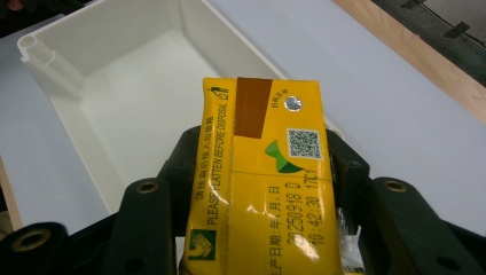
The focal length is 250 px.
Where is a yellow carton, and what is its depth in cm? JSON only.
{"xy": [261, 228], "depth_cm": 7.0}
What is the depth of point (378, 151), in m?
0.284
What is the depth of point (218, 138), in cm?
8.4
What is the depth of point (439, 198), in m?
0.261
